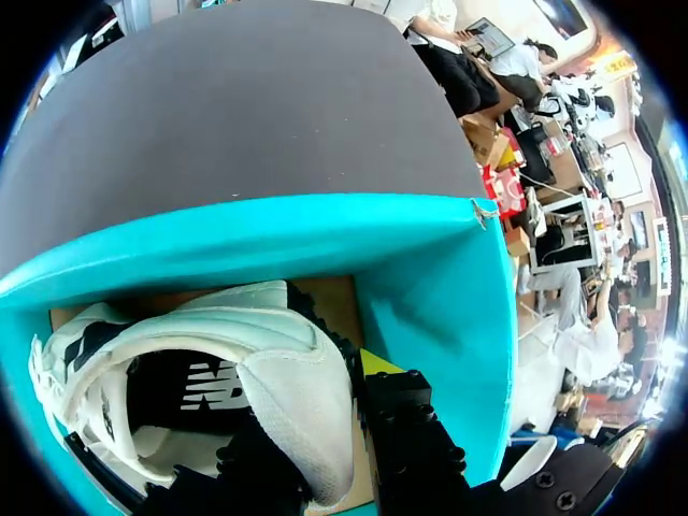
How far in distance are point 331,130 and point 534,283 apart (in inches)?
74.60

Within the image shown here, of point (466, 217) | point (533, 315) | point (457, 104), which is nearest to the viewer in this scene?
point (466, 217)

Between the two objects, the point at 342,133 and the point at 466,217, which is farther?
the point at 342,133

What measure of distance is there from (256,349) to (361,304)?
0.389 ft

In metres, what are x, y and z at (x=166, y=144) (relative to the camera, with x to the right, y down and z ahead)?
(-0.176, -0.118, 0.152)

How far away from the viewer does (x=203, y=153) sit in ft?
0.542

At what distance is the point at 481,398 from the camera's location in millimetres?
68

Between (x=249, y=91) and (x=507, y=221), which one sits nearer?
(x=249, y=91)

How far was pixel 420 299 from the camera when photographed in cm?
10.5

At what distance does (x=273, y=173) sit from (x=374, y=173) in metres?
0.099

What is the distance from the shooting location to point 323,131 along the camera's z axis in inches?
8.06

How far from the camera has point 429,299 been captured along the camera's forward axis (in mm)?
99

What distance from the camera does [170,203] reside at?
5.96 inches

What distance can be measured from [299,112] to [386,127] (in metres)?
0.103

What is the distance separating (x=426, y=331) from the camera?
0.103 m

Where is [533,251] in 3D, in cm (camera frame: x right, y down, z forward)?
(169.0, -10.7, 147.9)

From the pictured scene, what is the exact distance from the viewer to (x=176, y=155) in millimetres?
156

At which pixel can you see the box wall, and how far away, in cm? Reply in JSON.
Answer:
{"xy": [431, 280], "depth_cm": 9.5}
